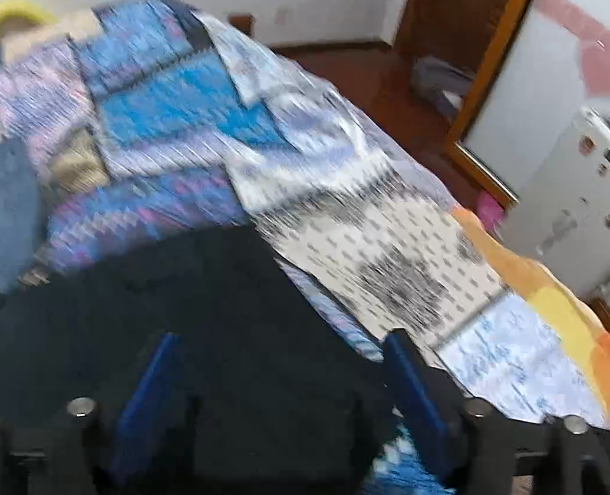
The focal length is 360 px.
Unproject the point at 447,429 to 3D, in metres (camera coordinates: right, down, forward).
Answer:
(0.032, 0.040, 0.068)

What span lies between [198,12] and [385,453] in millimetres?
707

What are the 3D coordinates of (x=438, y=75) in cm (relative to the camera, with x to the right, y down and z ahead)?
(69.6, -86.9, 161.4)

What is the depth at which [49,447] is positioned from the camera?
0.05m

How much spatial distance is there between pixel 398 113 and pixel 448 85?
1.060 ft

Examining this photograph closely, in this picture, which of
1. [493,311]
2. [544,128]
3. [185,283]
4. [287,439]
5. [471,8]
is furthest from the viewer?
[471,8]

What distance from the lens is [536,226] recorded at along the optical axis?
2.959 ft

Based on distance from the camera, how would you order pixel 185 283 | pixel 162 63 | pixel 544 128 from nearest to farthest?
pixel 185 283
pixel 162 63
pixel 544 128

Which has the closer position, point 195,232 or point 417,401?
point 417,401

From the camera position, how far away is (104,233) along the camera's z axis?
273 millimetres

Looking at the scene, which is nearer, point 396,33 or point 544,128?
point 544,128

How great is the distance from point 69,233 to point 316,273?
21.7 centimetres

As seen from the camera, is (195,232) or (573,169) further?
(573,169)

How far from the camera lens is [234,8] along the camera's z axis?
4.580 ft

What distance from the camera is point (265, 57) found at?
51.6cm

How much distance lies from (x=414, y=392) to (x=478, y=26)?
213.1 centimetres

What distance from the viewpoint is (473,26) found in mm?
1573

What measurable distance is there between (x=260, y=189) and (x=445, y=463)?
13.33 inches

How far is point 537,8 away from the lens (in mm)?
829

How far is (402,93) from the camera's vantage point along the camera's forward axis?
1.79m

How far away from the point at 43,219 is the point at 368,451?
344 millimetres

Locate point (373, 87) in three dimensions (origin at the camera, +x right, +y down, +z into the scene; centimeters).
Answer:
(37.5, -83.9, 176.5)

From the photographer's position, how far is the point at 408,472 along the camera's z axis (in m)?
0.17
